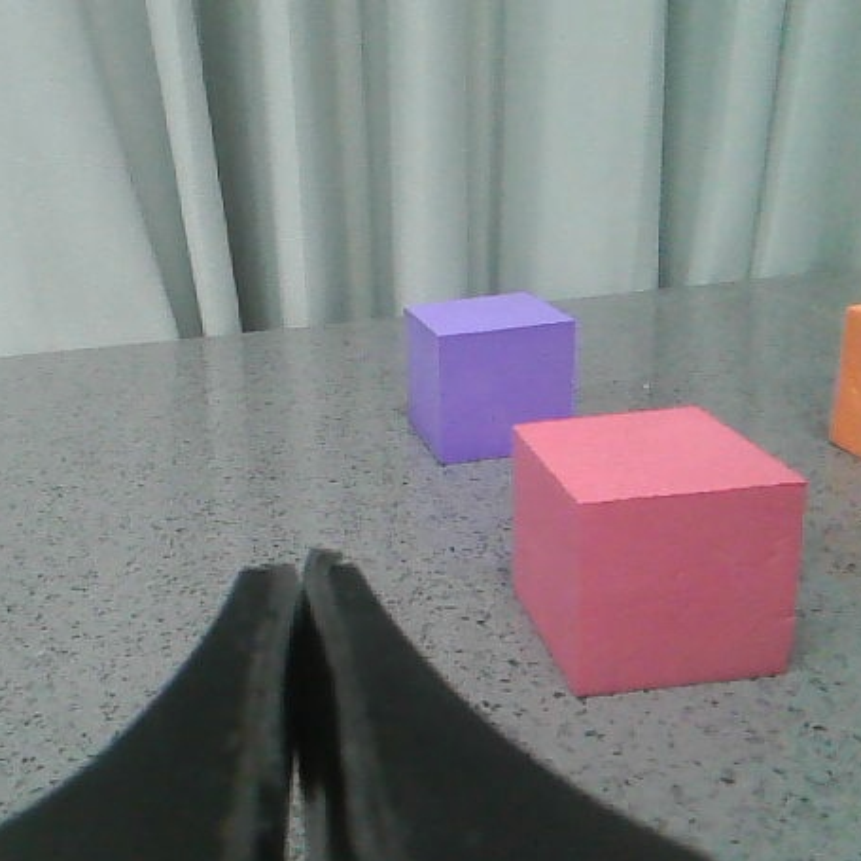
Question: Before I pick it up, is the pinkish-red cube located at (x=655, y=545) wider than 160 mm?
[1] Yes [2] No
Answer: 2

Question: Check which of the pinkish-red cube located at (x=655, y=545) and the purple cube located at (x=489, y=371) is farther from the camera.
[1] the purple cube [2] the pinkish-red cube
Answer: 1

Question: What's the 3D distance the purple cube located at (x=489, y=371) to the pinkish-red cube located at (x=655, y=545)?
[1] 165 mm [2] 342 mm
Answer: 1

